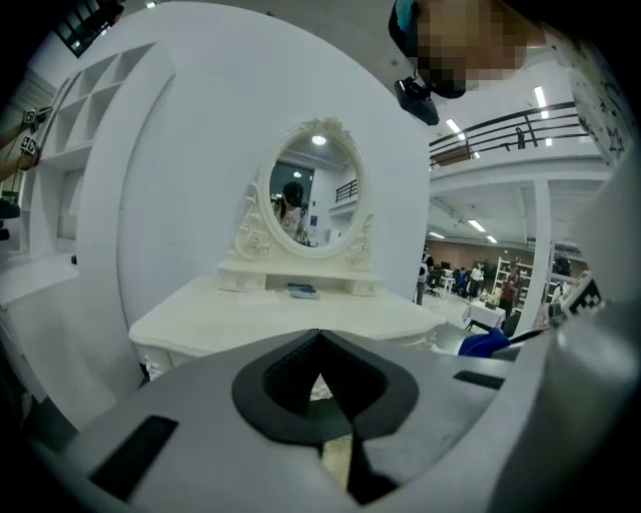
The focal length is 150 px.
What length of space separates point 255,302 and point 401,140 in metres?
1.253

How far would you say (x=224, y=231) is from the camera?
56.4 centimetres

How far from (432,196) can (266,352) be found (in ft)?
13.374

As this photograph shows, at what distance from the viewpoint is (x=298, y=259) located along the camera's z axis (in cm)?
66.1

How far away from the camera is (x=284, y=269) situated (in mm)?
579

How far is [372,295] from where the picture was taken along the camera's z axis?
0.684 meters

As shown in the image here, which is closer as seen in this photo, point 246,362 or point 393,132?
point 246,362

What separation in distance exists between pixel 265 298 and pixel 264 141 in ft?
2.144

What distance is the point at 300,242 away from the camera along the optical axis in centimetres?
68.5

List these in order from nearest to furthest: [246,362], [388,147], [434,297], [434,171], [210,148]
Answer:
[246,362] → [210,148] → [388,147] → [434,171] → [434,297]

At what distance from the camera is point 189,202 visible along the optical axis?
0.497 meters

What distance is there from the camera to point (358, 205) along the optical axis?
0.748m

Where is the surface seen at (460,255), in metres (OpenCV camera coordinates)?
(5.119, -0.054, 4.342)

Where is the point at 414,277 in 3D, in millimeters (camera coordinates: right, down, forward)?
(696, 144, 1003)

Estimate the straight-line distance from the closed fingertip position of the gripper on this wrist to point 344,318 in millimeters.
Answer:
370

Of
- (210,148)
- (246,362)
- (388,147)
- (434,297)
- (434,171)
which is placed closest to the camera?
(246,362)

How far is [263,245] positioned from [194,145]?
55.7 centimetres

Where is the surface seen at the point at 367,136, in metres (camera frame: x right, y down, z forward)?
(0.268, -0.677, 0.696)

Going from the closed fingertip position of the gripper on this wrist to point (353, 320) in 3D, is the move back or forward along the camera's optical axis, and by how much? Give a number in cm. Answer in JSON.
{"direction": "forward", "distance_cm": 33.1}

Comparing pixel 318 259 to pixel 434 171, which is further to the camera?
pixel 434 171

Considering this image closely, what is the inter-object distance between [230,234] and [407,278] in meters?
1.078

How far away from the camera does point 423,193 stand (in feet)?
3.098

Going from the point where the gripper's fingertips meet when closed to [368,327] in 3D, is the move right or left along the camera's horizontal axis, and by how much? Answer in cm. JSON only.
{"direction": "right", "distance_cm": 13.3}

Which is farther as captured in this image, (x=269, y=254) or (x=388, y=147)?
(x=388, y=147)

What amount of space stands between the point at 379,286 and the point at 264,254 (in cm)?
53.9

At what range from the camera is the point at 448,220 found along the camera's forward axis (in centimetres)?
376.4

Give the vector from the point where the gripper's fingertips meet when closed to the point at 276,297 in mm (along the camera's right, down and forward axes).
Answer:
(-159, 89, 412)
